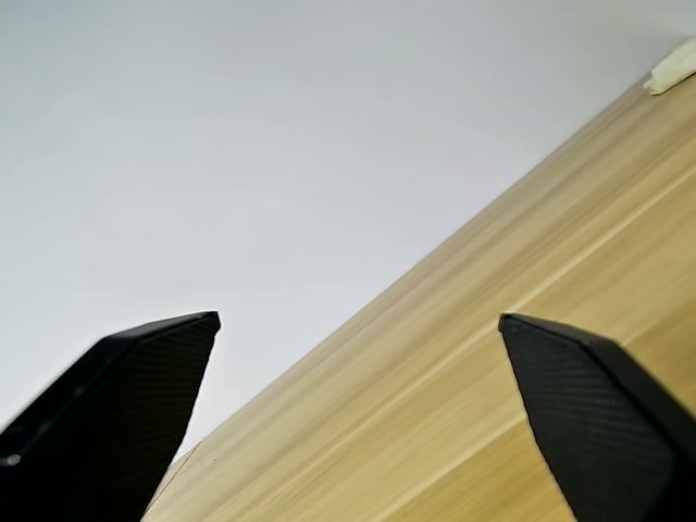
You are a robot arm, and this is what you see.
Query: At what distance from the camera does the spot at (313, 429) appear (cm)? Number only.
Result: 40
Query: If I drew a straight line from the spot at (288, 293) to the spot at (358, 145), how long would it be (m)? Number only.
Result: 0.30
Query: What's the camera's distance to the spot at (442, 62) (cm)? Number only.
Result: 57
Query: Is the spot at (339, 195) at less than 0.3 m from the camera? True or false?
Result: False.
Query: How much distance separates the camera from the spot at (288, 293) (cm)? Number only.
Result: 64
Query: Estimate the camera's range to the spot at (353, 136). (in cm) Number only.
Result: 59
